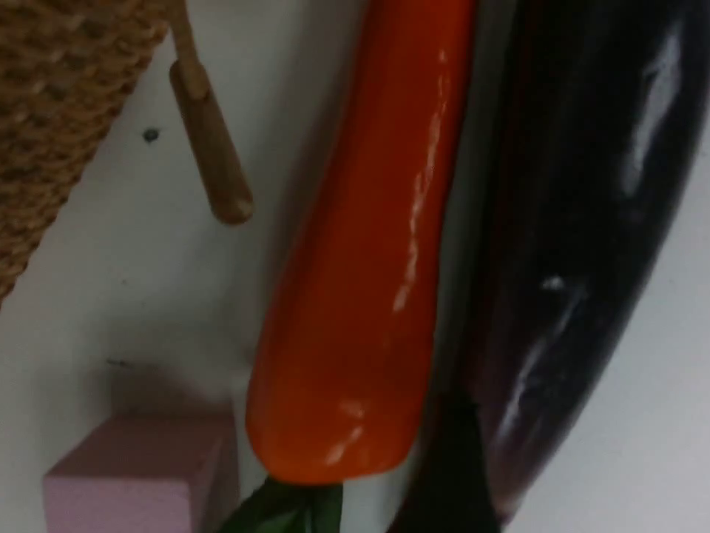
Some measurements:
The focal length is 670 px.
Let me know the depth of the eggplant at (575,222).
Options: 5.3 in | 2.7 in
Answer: 5.3 in
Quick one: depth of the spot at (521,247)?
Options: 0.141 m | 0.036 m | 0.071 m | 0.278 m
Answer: 0.141 m
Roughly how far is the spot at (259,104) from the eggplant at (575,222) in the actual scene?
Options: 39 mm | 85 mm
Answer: 85 mm
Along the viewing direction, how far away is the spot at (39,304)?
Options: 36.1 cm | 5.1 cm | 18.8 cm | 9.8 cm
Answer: 18.8 cm
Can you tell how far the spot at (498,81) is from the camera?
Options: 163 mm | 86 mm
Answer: 163 mm
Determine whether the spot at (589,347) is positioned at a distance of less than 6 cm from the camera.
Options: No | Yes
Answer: No
